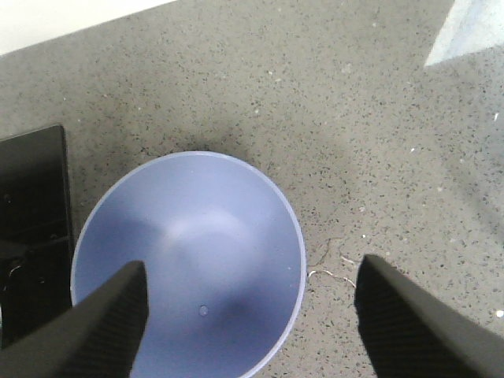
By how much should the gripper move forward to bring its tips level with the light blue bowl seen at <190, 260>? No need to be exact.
170 mm
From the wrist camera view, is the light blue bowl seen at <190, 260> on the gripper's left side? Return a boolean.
true
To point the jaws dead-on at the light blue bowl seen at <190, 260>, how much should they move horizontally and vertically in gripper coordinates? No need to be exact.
50 mm left and 98 mm down
